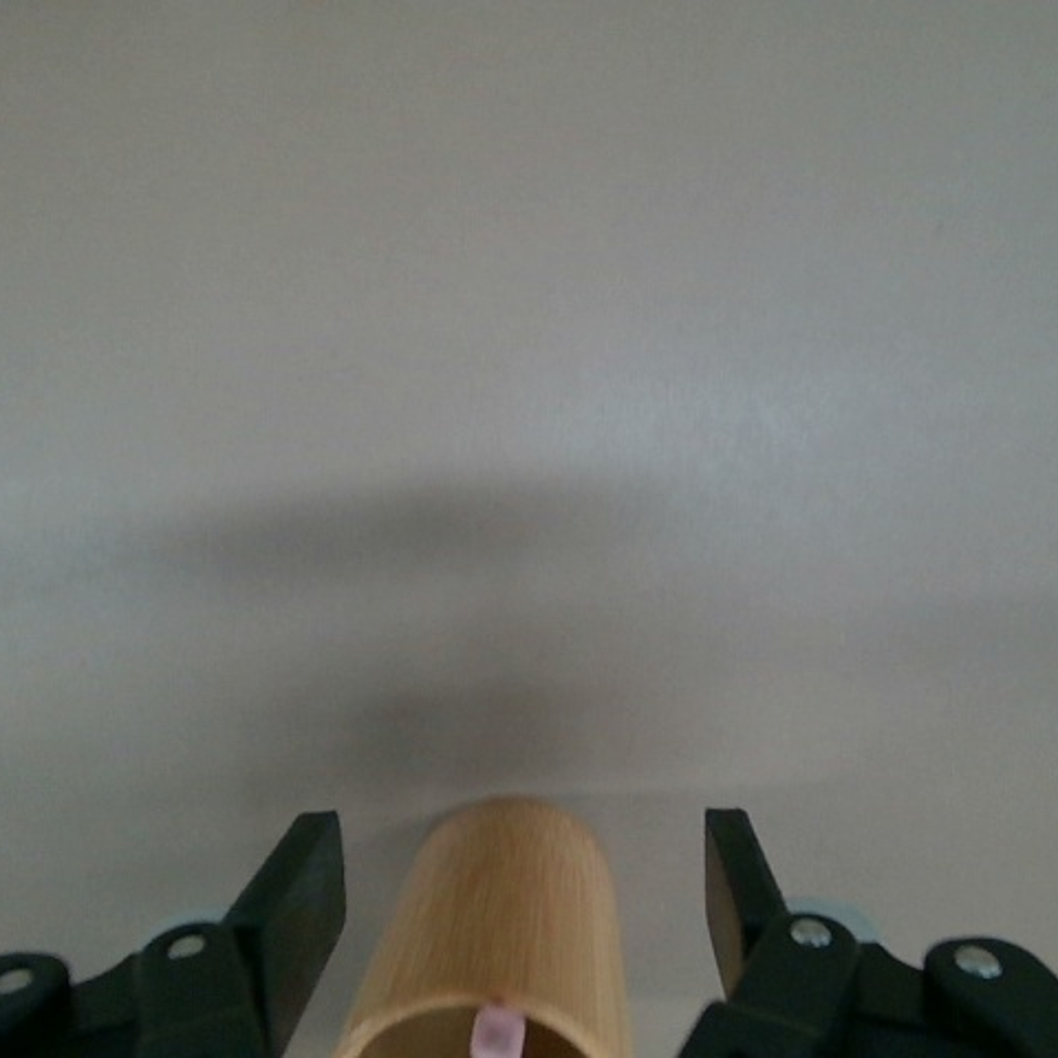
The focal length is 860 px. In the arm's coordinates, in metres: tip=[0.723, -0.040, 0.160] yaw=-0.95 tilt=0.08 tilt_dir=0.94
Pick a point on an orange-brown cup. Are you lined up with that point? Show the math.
Orange-brown cup: pixel (508, 926)
Where the gripper would land: (556, 670)
Error right in the image ≈ -0.011 m
Error up in the image ≈ -0.053 m
Image right, in the arm's axes = (cos(yaw), sin(yaw)) = (cos(-0.95), sin(-0.95)) = (0.582, -0.813)
Image up, in the arm's axes = (-sin(yaw), cos(yaw)) = (0.813, 0.582)
Move = error right · image right + error up · image up = -0.011 · (0.582, -0.813) + (-0.053) · (0.813, 0.582) = (-0.049, -0.022) m
Target = tip + move = (0.723, -0.040) + (-0.049, -0.022) = (0.674, -0.062) m
Distance to move = √((-0.049)² + (-0.022)²) = 0.054 m
Lined up (within 0.02 m)? 0.054 ≥ 0.02, so no
